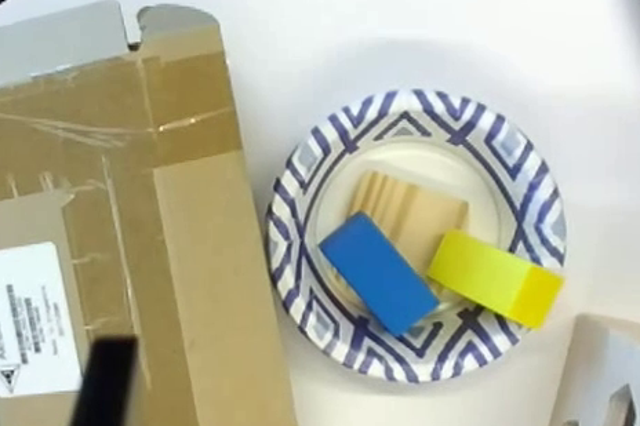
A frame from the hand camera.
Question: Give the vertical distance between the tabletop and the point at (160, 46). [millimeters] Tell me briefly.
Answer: The point at (160, 46) is 69 mm above the tabletop.

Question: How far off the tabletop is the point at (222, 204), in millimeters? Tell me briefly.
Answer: The point at (222, 204) is 72 mm above the tabletop.

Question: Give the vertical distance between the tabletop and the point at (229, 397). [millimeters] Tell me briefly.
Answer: Relative to the tabletop, the height of the point at (229, 397) is 77 mm.

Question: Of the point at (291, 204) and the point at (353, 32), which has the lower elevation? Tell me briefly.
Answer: The one that's lower is the point at (353, 32).

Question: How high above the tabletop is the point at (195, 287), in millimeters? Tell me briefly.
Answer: Relative to the tabletop, the height of the point at (195, 287) is 74 mm.

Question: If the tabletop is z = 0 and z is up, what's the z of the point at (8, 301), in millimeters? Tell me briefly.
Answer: The point at (8, 301) is 55 mm above the tabletop.

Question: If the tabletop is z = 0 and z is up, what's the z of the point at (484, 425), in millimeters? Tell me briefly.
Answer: Measured up from the tabletop, the point at (484, 425) is at 0 mm.

